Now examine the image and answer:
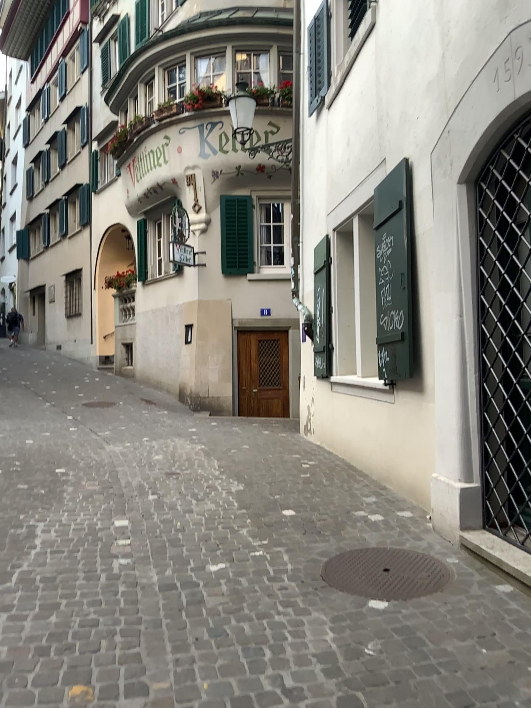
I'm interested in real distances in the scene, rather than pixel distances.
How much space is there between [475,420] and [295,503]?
61.5 inches

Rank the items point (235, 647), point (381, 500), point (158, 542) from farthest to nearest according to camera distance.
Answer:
point (381, 500), point (158, 542), point (235, 647)

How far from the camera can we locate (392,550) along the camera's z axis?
11.7 ft

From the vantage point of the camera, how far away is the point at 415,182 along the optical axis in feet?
14.0

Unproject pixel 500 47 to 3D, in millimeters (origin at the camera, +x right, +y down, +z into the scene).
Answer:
(1239, -1570, 3084)

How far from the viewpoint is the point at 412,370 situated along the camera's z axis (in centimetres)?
480

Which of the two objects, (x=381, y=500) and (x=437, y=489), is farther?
(x=381, y=500)

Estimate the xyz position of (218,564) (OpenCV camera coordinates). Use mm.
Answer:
(-265, 1261, 3402)

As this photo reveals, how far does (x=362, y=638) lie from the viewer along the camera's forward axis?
2561 mm

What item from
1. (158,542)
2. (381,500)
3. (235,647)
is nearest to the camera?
(235,647)

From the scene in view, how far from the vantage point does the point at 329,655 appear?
2.43m

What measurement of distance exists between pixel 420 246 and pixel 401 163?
0.77 meters

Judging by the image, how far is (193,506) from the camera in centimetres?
452

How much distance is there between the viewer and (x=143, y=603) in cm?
291

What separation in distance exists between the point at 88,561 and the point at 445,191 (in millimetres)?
3170

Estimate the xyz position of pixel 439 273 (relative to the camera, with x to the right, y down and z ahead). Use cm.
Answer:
(117, -48, 393)

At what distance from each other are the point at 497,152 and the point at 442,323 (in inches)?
43.6

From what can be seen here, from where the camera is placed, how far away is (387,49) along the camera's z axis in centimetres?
483

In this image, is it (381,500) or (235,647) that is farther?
(381,500)

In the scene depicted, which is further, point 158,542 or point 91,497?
point 91,497

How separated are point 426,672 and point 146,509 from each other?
2639mm

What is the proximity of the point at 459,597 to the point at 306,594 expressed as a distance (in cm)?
76

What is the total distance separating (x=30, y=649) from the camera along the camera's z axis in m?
2.44
